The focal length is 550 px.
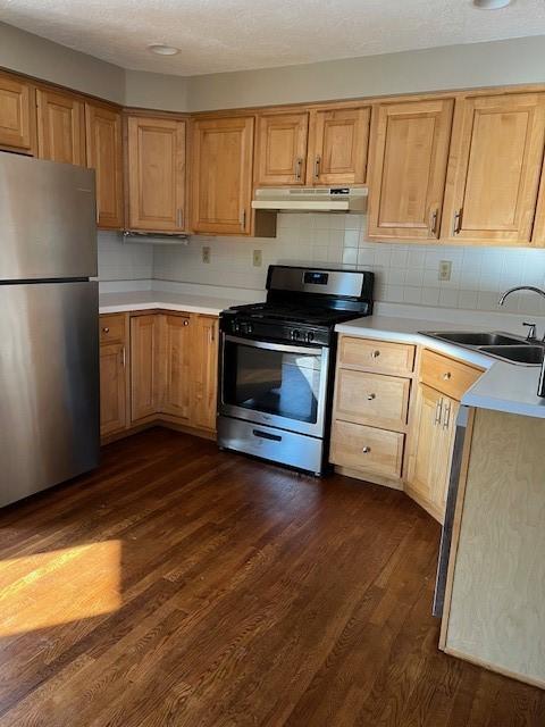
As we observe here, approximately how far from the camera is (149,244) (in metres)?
4.26

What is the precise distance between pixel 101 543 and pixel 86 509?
35cm

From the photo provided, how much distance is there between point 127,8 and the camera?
254cm

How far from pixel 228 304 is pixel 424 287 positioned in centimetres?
126

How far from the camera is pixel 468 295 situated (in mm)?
3225

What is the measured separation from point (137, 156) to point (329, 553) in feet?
9.06

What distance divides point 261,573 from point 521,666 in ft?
3.24

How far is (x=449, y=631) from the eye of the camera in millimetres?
1855

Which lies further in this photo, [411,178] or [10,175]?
[411,178]

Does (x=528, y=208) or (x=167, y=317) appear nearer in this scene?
(x=528, y=208)

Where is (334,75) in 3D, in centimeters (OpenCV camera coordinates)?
(35, -164, 314)

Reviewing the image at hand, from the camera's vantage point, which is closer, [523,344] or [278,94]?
[523,344]

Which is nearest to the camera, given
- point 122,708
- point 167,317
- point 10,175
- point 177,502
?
point 122,708

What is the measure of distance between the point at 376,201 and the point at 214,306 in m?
1.21

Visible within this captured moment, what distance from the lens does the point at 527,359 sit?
2.50 metres

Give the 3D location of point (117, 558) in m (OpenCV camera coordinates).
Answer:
(-0.65, 0.82, 2.32)

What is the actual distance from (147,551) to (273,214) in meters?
2.33

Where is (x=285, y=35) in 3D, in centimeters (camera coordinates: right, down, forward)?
(7, -167, 280)

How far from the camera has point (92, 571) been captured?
2.22 meters

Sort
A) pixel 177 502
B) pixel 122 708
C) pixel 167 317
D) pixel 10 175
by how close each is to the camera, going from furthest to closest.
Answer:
1. pixel 167 317
2. pixel 177 502
3. pixel 10 175
4. pixel 122 708

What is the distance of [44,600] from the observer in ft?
6.67

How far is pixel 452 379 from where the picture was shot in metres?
2.56

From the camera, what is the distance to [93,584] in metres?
2.14
